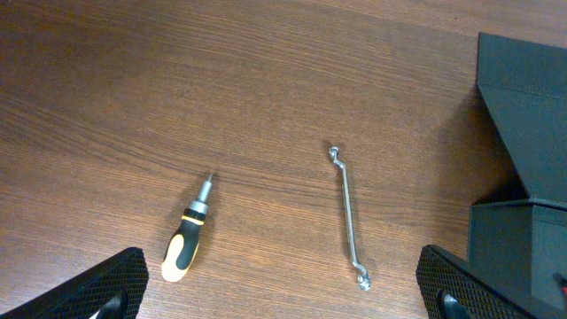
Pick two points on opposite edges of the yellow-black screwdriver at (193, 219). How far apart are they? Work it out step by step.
Real span ≈ 11.7 cm
Endpoints: (169, 281), (211, 176)
Span in the image = √((211 − 169)² + (281 − 176)²) = 113 px
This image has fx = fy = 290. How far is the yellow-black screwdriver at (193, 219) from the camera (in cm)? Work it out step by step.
Depth = focal length × real span ÷ span in the image = 290 × 11.7 ÷ 113 = 30.0 cm
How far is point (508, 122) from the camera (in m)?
0.337
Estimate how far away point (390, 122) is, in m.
0.367
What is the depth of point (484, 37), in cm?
39.9
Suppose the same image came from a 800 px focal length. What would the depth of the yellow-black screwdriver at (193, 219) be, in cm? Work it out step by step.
Depth = focal length × real span ÷ span in the image = 800 × 11.7 ÷ 113 = 82.8 cm
